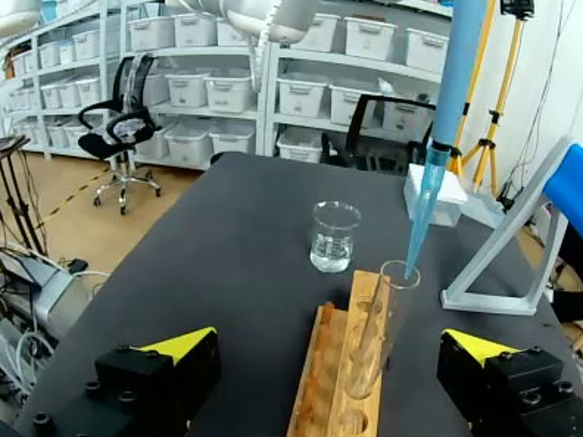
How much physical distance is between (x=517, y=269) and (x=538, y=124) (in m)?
2.277

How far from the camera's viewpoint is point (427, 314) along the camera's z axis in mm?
371

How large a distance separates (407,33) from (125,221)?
2.008 metres

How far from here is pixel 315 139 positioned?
6.840ft

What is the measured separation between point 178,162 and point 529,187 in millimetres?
2253

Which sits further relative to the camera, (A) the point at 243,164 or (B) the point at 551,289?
(B) the point at 551,289

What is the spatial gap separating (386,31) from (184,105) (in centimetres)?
137.6

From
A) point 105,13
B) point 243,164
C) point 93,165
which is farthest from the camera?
point 93,165

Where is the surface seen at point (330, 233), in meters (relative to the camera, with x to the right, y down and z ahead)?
(0.049, 0.019, 0.393)

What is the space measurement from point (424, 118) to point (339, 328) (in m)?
1.267

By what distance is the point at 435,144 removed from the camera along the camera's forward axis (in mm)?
108

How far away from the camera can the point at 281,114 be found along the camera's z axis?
1.874 meters

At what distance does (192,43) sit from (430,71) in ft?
4.919

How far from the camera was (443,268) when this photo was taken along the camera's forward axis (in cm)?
44.7

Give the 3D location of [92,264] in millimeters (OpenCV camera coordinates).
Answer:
(-1113, 240, 1448)

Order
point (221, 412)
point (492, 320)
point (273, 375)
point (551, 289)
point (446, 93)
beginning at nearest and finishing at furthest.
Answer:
point (446, 93) → point (221, 412) → point (273, 375) → point (492, 320) → point (551, 289)

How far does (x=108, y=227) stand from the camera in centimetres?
171.6

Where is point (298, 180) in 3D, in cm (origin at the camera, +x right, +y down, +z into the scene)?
(1.4, -8.2, 66.5)

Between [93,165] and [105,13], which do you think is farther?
[93,165]

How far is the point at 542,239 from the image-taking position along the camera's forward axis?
1.832 metres

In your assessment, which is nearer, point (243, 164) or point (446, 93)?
point (446, 93)

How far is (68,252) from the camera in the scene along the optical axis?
1.504m

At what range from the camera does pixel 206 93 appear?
75.40 inches
